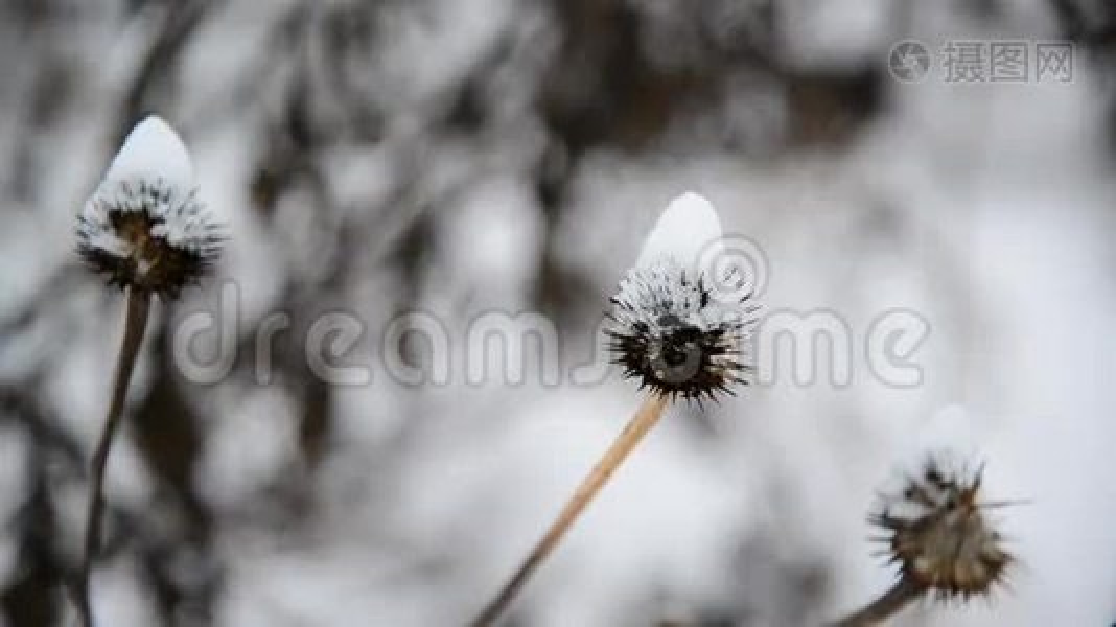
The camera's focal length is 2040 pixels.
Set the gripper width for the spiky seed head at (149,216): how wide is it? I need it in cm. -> 2.8 centimetres, roughly.
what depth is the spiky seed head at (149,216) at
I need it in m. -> Roughly 0.432 metres from the viewpoint.
